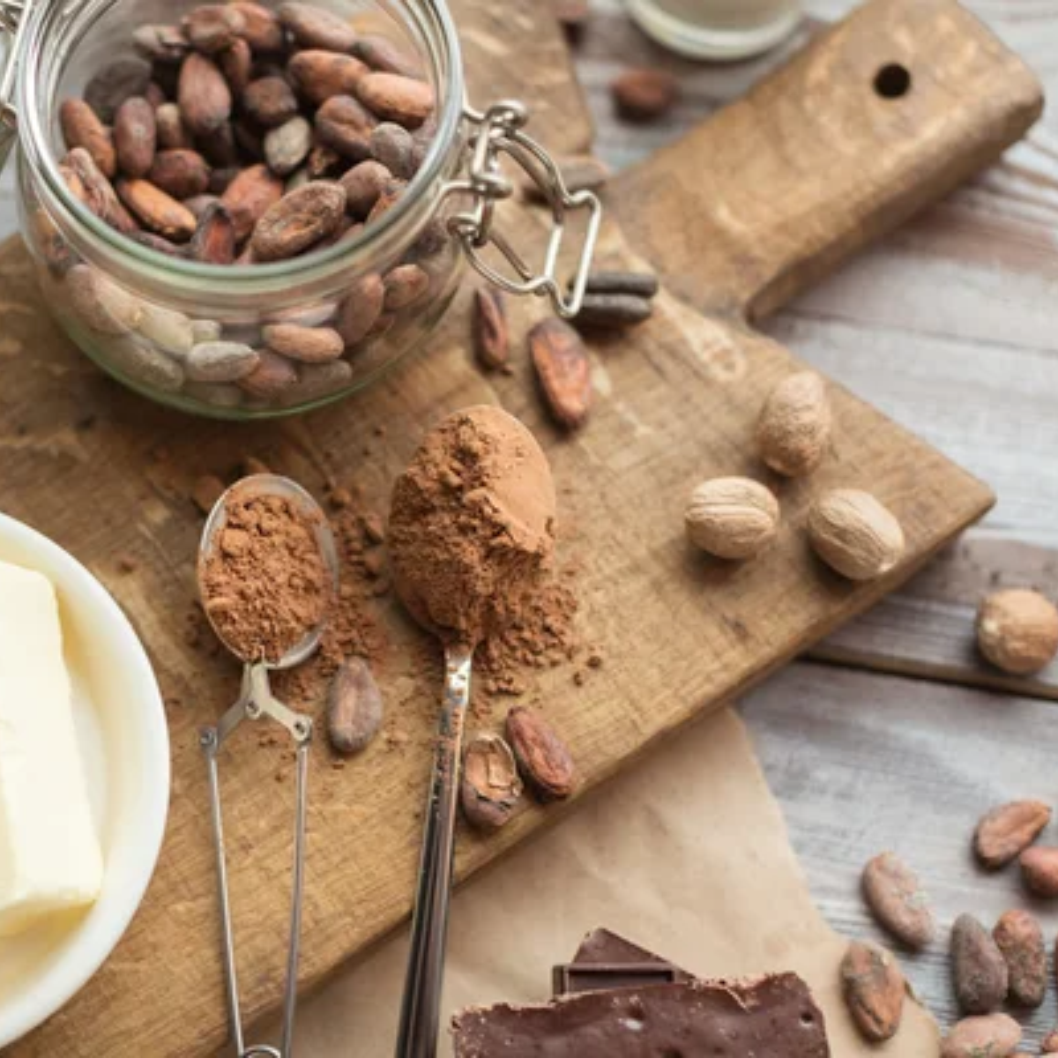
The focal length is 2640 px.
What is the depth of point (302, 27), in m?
0.560
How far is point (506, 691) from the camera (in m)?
0.553
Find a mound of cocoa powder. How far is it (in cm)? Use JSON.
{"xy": [477, 530], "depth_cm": 53.5}
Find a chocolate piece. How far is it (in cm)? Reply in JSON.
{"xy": [612, 966], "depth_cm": 52.7}
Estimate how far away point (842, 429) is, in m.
0.576
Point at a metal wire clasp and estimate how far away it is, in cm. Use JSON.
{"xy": [501, 186], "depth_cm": 51.9}
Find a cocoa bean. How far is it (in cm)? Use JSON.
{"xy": [562, 371], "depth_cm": 57.4}
